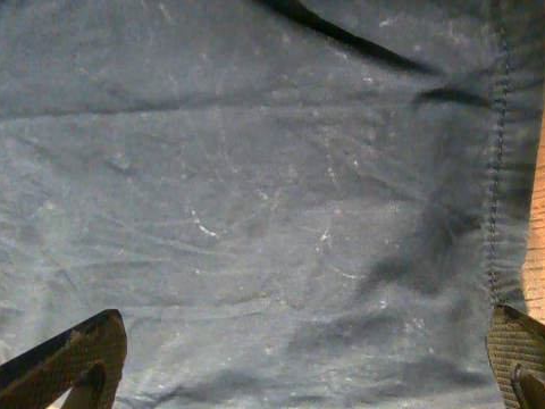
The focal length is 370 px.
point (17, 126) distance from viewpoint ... 0.203 m
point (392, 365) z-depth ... 0.198 m
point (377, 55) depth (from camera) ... 0.129 m
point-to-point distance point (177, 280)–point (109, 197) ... 0.060 m
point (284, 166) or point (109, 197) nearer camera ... point (284, 166)
